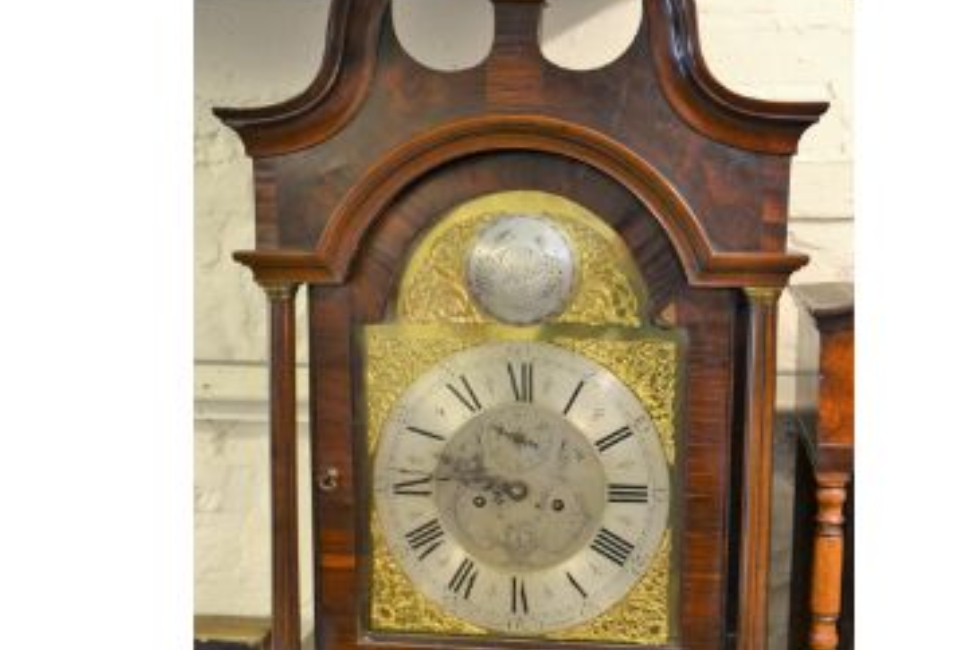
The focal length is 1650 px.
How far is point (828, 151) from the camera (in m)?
2.162
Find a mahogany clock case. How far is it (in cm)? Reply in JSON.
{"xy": [667, 226], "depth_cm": 170.5}
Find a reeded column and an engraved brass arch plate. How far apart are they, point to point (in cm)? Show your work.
Reeded column: pixel (759, 498), depth ≈ 172.6 cm
Engraved brass arch plate: pixel (579, 331), depth ≈ 173.6 cm
Offset in the image plane ≈ 25.7 cm
Depth offset = 173.6 - 172.6 = 1.0 cm
Total distance = √(offset in the image plane² + depth offset²) = √(25.7² + 1.0²) = 25.7 cm
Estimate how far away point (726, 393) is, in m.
1.732
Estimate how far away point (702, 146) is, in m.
1.700
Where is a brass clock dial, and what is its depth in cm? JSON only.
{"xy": [522, 487], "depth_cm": 175.8}
